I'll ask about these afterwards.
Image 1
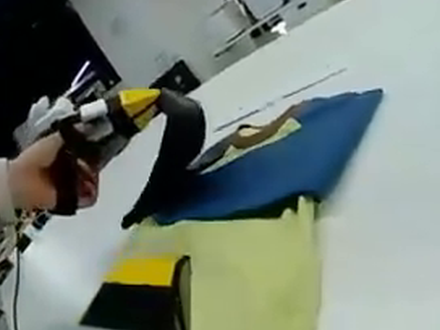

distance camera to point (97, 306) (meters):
0.09
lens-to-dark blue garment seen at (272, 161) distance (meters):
0.35
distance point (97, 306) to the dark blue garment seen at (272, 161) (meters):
0.28
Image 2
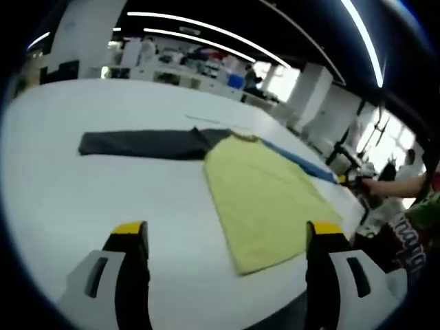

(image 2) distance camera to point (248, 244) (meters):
0.19
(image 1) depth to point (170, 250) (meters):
0.37
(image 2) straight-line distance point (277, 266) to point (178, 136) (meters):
0.36
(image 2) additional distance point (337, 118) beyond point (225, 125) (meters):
2.92
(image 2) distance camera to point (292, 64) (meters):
4.11
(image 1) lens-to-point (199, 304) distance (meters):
0.26
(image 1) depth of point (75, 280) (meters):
0.54
